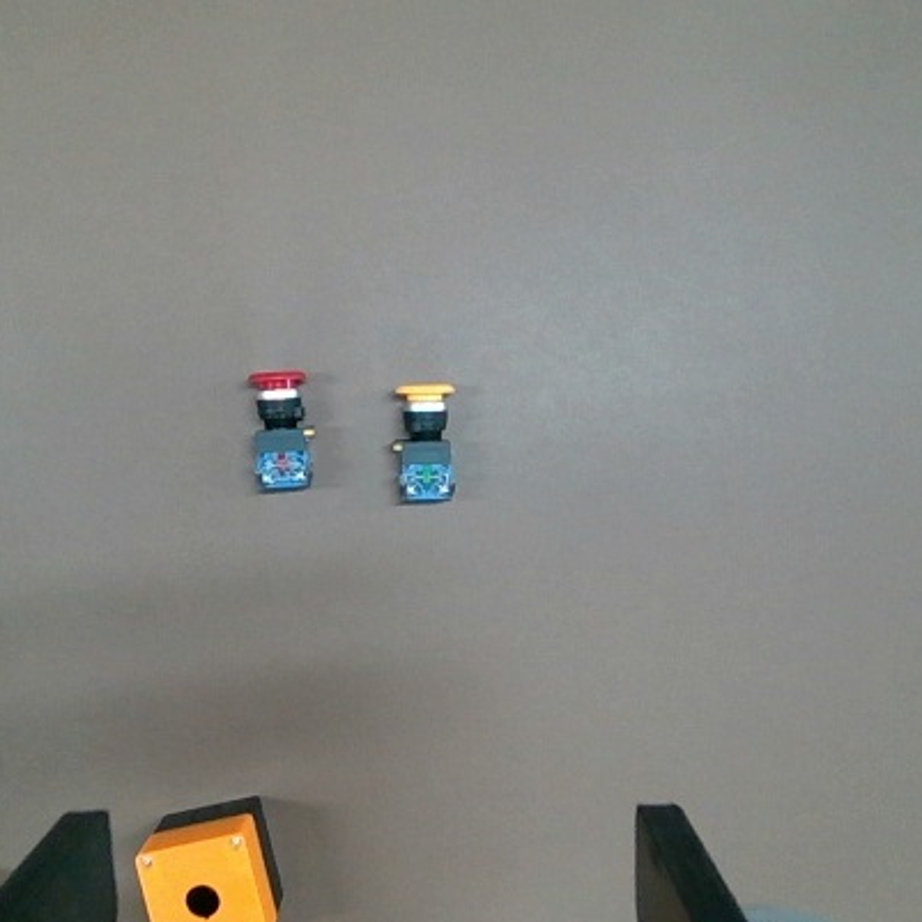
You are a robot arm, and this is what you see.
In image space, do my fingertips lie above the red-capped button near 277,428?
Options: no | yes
no

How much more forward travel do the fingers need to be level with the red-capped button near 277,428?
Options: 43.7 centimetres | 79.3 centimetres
43.7 centimetres

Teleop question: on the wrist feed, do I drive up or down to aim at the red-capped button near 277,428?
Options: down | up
up

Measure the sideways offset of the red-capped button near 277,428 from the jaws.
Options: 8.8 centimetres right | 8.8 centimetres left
8.8 centimetres left

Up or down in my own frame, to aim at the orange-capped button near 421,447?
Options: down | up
up

